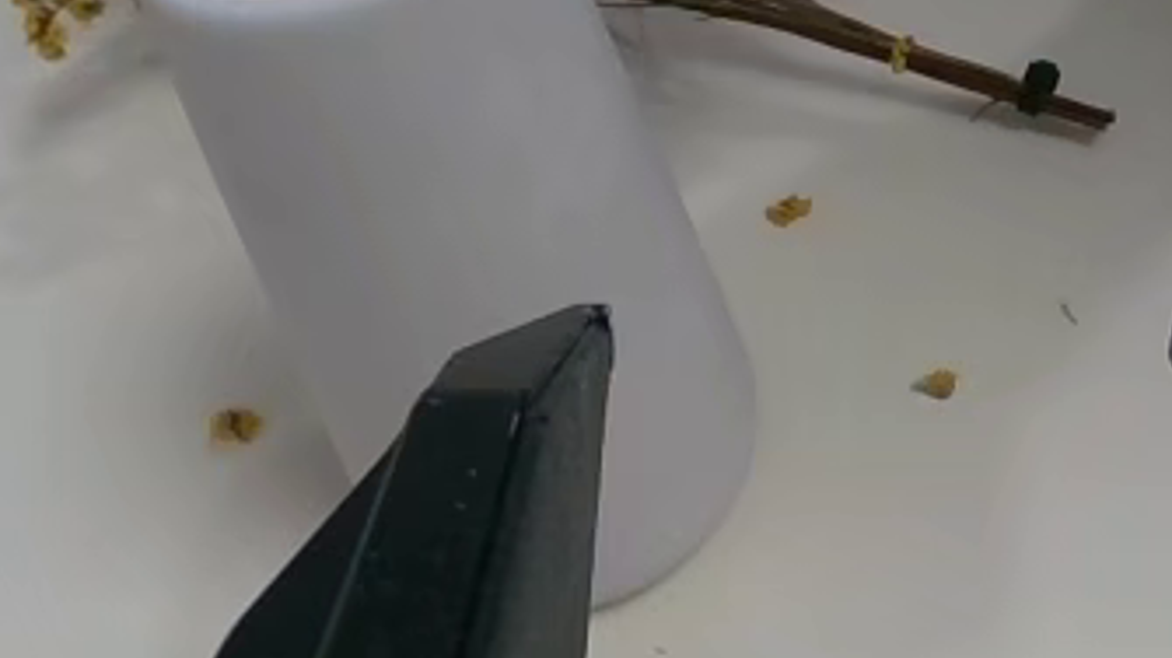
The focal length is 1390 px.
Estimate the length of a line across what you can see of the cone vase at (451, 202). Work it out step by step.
Physical size: about 6.0 cm
Opposite edges: (264, 286), (641, 118)
Size in the image = sqrt((641 - 264)^2 + (286 - 118)^2) = 413 px
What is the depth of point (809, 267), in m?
0.293
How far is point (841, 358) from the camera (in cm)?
27.6
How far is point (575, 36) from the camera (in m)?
0.196
